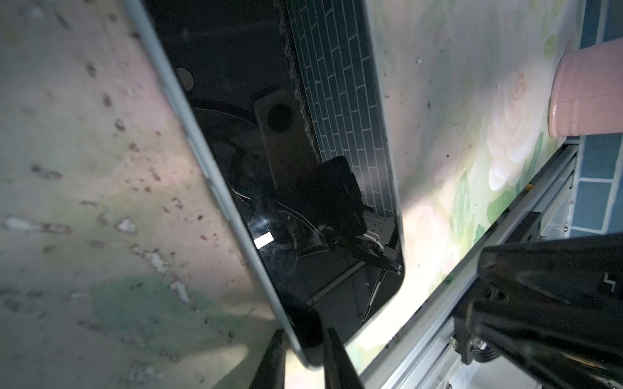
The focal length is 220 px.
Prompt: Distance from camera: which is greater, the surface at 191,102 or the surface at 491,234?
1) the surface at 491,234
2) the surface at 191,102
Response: 1) the surface at 491,234

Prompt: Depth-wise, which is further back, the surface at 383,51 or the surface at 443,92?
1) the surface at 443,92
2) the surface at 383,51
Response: 1) the surface at 443,92

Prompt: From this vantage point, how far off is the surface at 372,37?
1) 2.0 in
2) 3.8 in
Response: 2) 3.8 in

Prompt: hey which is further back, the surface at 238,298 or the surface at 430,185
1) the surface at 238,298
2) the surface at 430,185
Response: 2) the surface at 430,185

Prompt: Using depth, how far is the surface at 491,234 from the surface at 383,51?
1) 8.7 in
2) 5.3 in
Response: 1) 8.7 in

